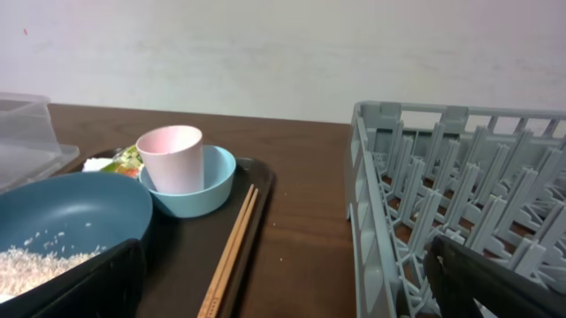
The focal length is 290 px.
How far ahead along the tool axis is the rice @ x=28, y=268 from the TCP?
0.138 m
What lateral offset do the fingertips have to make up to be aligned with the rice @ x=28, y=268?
left: 0.251 m
